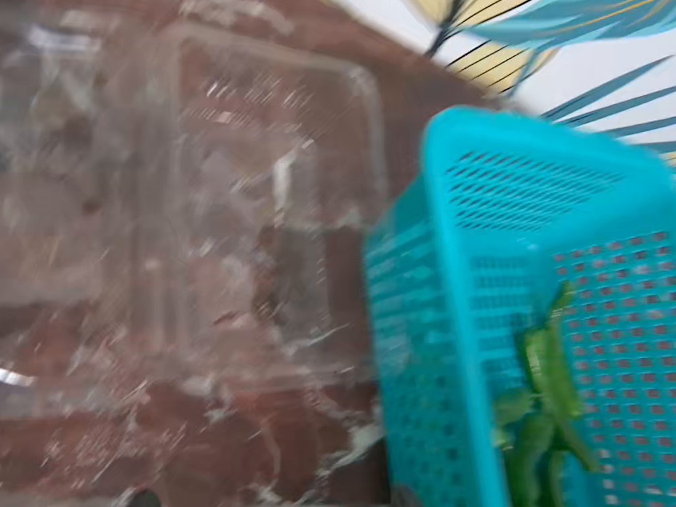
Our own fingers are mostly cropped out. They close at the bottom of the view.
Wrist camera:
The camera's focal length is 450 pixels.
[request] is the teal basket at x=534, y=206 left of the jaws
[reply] Nope.
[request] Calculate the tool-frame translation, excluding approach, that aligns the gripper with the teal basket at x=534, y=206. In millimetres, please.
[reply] Right by 203 mm, down by 40 mm.
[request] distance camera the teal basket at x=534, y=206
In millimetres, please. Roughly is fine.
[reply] About 346 mm.
